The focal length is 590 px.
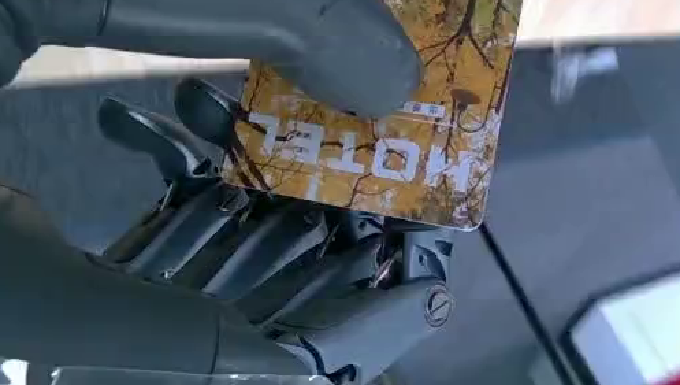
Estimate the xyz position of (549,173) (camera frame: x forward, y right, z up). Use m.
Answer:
(1.986, 0.727, 0.066)

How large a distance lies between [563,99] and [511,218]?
1.862ft

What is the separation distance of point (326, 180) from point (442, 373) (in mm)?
3186

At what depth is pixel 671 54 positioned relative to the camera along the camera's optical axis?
4.303 ft

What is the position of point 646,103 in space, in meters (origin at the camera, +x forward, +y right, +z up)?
(1.300, 0.713, 0.207)

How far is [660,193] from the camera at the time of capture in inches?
94.21

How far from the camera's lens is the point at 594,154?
1.995 meters

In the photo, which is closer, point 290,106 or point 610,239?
point 290,106

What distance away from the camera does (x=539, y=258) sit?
247.5 cm

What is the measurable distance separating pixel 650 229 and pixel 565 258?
466 millimetres

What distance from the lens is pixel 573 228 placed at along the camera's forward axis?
236.0 centimetres

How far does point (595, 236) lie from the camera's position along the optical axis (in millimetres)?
2494

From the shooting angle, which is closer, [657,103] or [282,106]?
[282,106]

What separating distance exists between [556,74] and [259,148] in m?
1.639

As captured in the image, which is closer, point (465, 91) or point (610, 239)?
point (465, 91)

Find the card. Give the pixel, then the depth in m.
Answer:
(454,17), 0.119 m

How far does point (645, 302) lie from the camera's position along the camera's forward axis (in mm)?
3098

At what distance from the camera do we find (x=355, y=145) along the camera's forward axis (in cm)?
12.0
